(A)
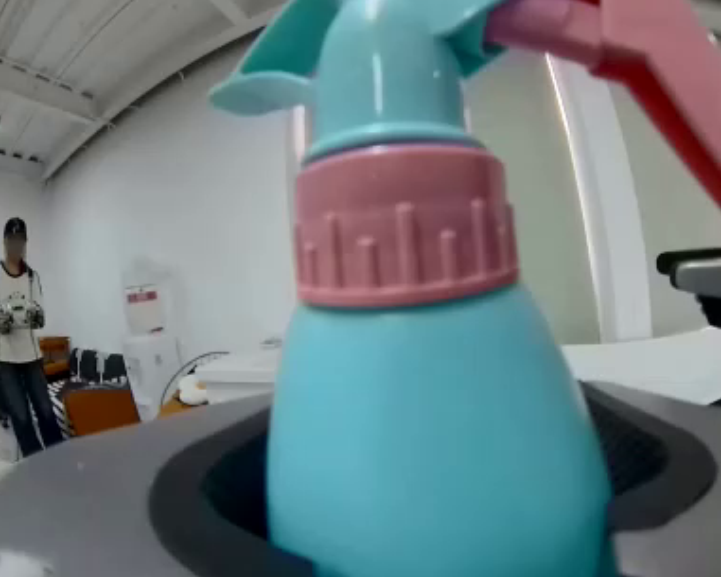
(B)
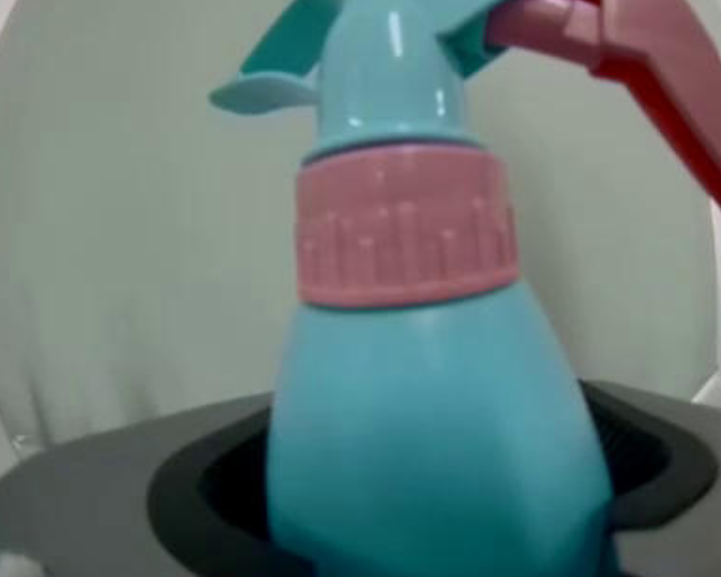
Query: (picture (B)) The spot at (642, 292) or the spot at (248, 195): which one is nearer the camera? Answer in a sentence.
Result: That's the spot at (248, 195).
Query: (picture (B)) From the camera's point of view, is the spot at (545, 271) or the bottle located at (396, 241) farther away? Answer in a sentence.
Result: The spot at (545, 271) sits farther back.
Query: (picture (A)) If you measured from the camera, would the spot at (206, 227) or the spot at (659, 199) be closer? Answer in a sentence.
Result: It's the spot at (659, 199).
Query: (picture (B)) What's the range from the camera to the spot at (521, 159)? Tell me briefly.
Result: 1.0 feet, roughly.
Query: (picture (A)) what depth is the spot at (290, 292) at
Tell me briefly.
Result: 5.1 feet, roughly.
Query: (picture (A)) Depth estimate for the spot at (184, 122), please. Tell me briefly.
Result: Roughly 6.0 feet from the viewpoint.
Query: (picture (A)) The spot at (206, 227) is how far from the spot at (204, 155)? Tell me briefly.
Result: About 1.6 feet, straight-line.
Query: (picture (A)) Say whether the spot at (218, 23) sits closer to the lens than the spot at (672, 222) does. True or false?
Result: False
